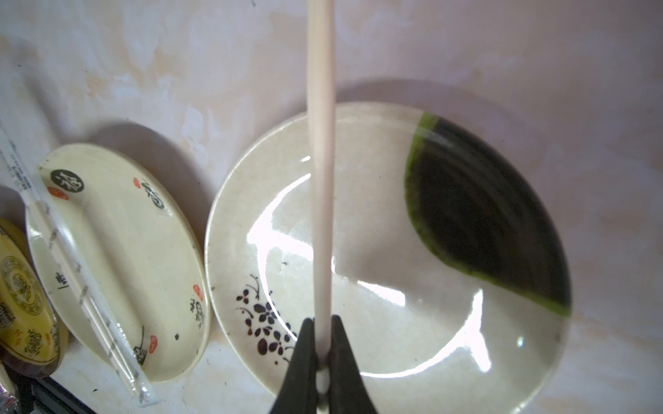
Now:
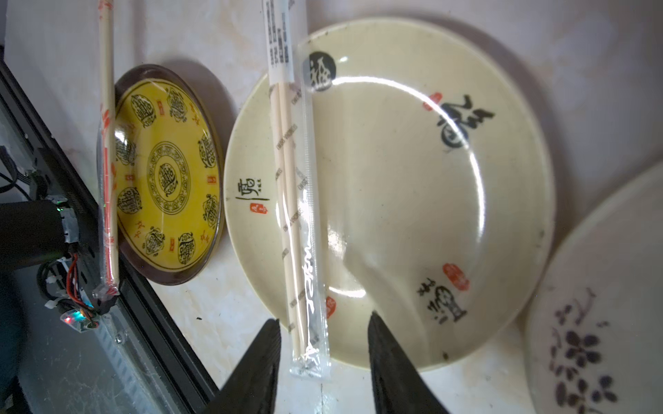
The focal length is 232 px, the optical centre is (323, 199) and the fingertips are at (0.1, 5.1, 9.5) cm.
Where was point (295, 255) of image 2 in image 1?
[97, 321]
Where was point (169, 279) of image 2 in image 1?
[43, 370]
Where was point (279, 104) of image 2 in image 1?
[37, 217]
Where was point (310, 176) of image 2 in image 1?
[84, 259]
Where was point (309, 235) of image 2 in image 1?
[102, 302]
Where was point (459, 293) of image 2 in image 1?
[202, 303]
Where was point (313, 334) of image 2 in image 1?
[133, 370]
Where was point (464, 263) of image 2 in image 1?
[198, 282]
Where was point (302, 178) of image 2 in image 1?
[76, 263]
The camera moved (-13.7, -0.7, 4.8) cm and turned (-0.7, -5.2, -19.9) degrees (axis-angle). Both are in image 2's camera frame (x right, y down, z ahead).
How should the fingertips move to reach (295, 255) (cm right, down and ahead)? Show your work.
Same point in image 1: (97, 321)
Lens distortion: small
Without the rotation = (97, 321) rotated by (0.7, 5.2, 19.9) degrees = (111, 234)
Shift in x = 111 − 295 = -184 px
Pixels from centre = 111 − 323 = -212 px
Depth = (focal length × move right − pixels from centre × move ahead) / shift = (232 × (-13.7) − (-212) × 4.8) / (-184) = (-3178.4 − (-1017.6)) / (-184) = -2160.8 / (-184) = 11.7 cm
Right of the camera = (x − centre x) × depth / focal length = (295 − 323) × 11.7 / 232 = -1.4 cm
Down from the camera = (y − centre y) × depth / focal length = (255 − 199) × 11.7 / 232 = 2.8 cm
Offset = (right, down, depth) − fingertips = (-1.4, 2.8, 11.7) − (0.1, 5.1, 9.5) = (-1.5, -2.3, 2.2) cm
Is that point where the fingertips would close? no
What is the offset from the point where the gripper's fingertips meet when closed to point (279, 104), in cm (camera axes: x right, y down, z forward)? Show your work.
Same point in image 1: (37, 217)
Lens distortion: small
Without the rotation = (37, 217) rotated by (0.7, 5.2, 19.9) degrees = (94, 127)
Shift in x = 94 − 279 = -185 px
Pixels from centre = 94 − 323 = -229 px
Depth = (focal length × move right − pixels from centre × move ahead) / shift = (232 × (-13.7) − (-229) × 4.8) / (-185) = (-3178.4 − (-1099.2)) / (-185) = -2079.2 / (-185) = 11.2 cm
Right of the camera ≈ -2.1 cm
Down from the camera ≈ -4.3 cm
Offset = (right, down, depth) − fingertips = (-2.1, -4.3, 11.2) − (0.1, 5.1, 9.5) = (-2.2, -9.4, 1.7) cm
Is that point where the fingertips would close? no
